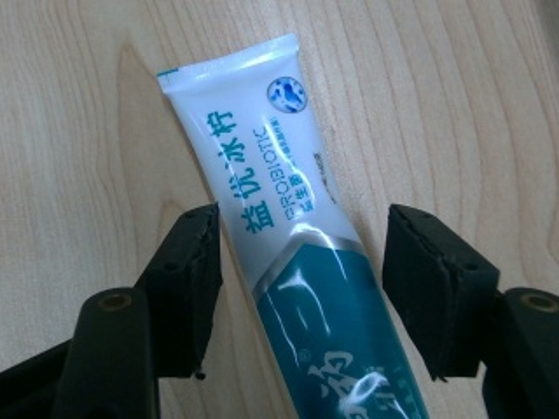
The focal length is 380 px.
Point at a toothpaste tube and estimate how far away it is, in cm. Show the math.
Pixel: (238, 96)
Endpoints: (240, 263), (349, 225)
Span in the image = √((349 − 240)² + (263 − 225)²) = 115 px
Actual span ≈ 3.3 cm
Distance = focal length × actual span ÷ span in the image = 380 × 3.3 ÷ 115 = 10.9 cm
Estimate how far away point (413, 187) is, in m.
0.127
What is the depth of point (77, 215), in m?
0.124
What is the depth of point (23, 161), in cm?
12.5
